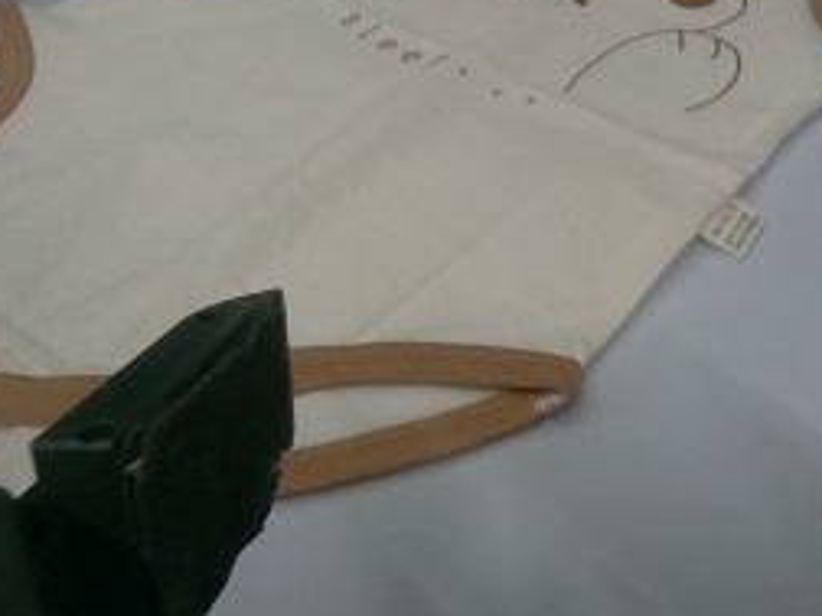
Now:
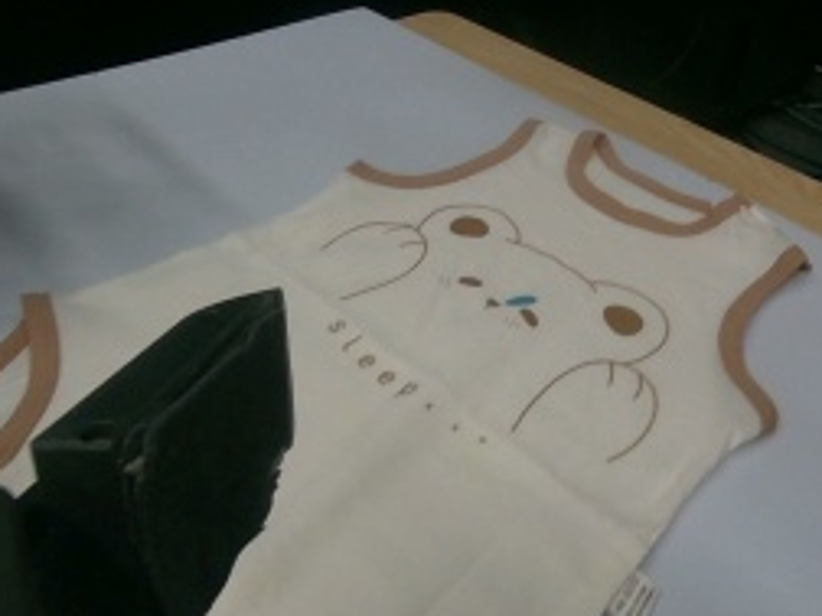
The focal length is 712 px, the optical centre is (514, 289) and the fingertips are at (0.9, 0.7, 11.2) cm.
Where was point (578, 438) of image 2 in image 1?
[648, 93]
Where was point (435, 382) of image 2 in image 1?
[469, 54]
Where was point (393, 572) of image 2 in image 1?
[430, 212]
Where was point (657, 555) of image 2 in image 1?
[758, 186]
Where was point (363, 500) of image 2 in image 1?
[390, 154]
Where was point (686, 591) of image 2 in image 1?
[798, 217]
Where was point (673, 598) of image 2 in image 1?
[782, 229]
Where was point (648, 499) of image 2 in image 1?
[740, 137]
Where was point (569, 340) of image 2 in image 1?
[627, 16]
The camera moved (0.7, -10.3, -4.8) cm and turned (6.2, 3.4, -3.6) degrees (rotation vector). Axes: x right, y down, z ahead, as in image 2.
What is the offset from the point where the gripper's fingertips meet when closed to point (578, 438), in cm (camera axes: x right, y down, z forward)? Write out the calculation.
Same point in image 1: (648, 93)
Lens distortion: small
Without the rotation = (648, 93) rotated by (-6.2, -3.4, 3.6) degrees = (611, 182)
Shift in y = 182 - 438 = -256 px
Pixels from centre = 182 - 289 = -107 px
Depth = (focal length × move down - pixels from centre × move ahead) / shift = (712 × (-10.3) - (-107) × (-4.8)) / (-256) = (-7333.6 - 513.6) / (-256) = -7847.2 / (-256) = 30.7 cm
Right of the camera = (x - centre x) × depth / focal length = (578 - 514) × 30.7 / 712 = 2.8 cm
Down from the camera = (y - centre y) × depth / focal length = (438 - 289) × 30.7 / 712 = 6.4 cm
Offset = (right, down, depth) - fingertips = (2.8, 6.4, 30.7) - (0.9, 0.7, 11.2) = (1.9, 5.7, 19.5) cm
Between the fingers? no
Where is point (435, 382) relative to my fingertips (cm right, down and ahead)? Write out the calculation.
Same point in image 1: (469, 54)
Lens distortion: small
Without the rotation = (469, 54) rotated by (-6.2, -3.4, 3.6) degrees = (440, 132)
Shift in y = 132 - 382 = -250 px
Pixels from centre = 132 - 289 = -157 px
Depth = (focal length × move down - pixels from centre × move ahead) / shift = (712 × (-10.3) - (-157) × (-4.8)) / (-250) = (-7333.6 - 753.6) / (-250) = -8087.2 / (-250) = 32.3 cm
Right of the camera = (x - centre x) × depth / focal length = (435 - 514) × 32.3 / 712 = -3.6 cm
Down from the camera = (y - centre y) × depth / focal length = (382 - 289) × 32.3 / 712 = 4.2 cm
Offset = (right, down, depth) - fingertips = (-3.6, 4.2, 32.3) - (0.9, 0.7, 11.2) = (-4.5, 3.5, 21.1) cm
Between the fingers? no
